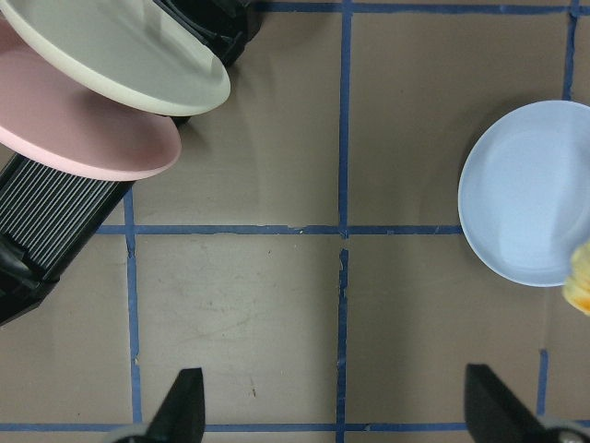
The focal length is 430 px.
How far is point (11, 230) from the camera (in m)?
0.47
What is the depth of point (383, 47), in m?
0.46
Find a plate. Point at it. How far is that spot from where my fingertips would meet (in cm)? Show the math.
Where the fingertips would meet: pixel (330, 376), depth ≈ 16.0 cm
Plate: pixel (525, 175), depth ≈ 47.6 cm
Forward = object depth - fingertip depth = 47.6 - 16.0 = 31.6 cm
Right of the fingertips ≈ 24.2 cm
Down from the fingertips ≈ -11.0 cm
Straight-line distance = sqrt(forward^2 + right^2 + down^2) = sqrt(31.6^2 + 24.2^2 + (-11.0)^2) = 41.3 cm
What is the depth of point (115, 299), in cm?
48.9
